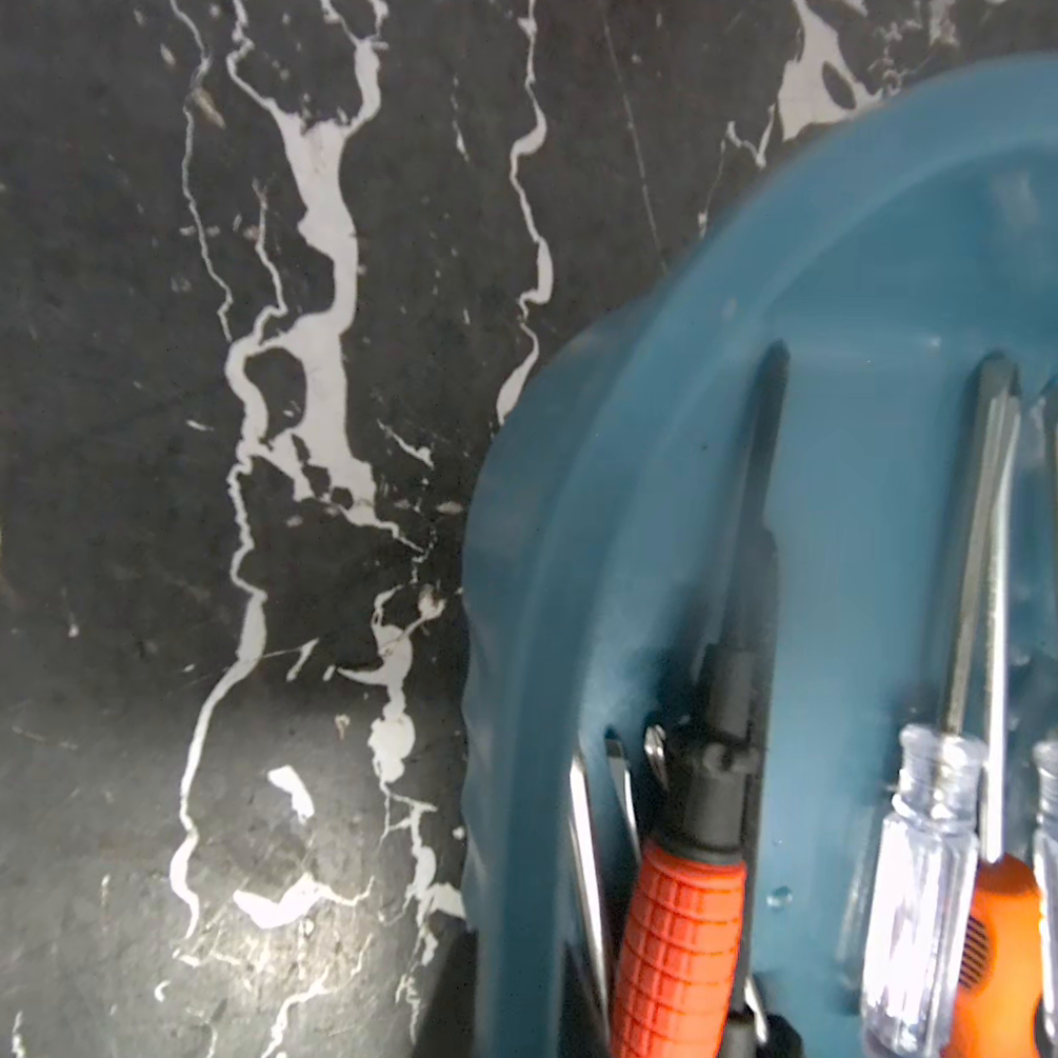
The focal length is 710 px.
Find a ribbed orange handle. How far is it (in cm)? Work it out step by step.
Location: (681, 939)
Edge pixels: (617, 971), (730, 994)
Size in pixels = √((730 − 617)² + (994 − 971)²) = 115 px
Physical size ≈ 1.9 cm
Depth = focal length × physical size / size in pixels = 710 × 1.9 / 115 = 11.7 cm
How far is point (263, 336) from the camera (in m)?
0.119
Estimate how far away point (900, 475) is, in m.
0.139
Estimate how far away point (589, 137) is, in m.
0.129
